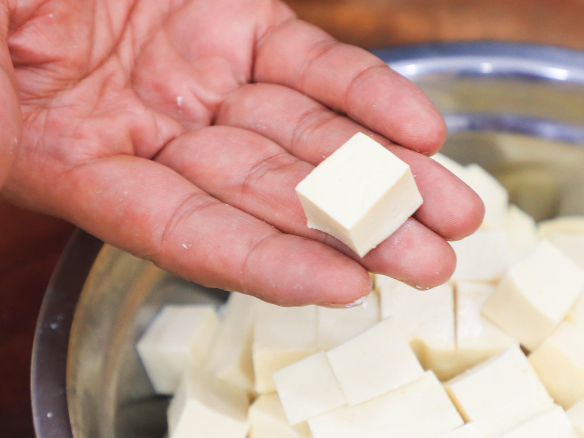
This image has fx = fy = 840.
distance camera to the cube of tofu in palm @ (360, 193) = 21.9 cm.
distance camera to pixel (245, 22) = 28.3 cm.
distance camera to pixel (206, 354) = 28.6 cm.
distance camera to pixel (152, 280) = 28.2 cm.
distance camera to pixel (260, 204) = 23.7 cm.
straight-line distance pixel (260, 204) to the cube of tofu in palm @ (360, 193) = 3.4 cm.
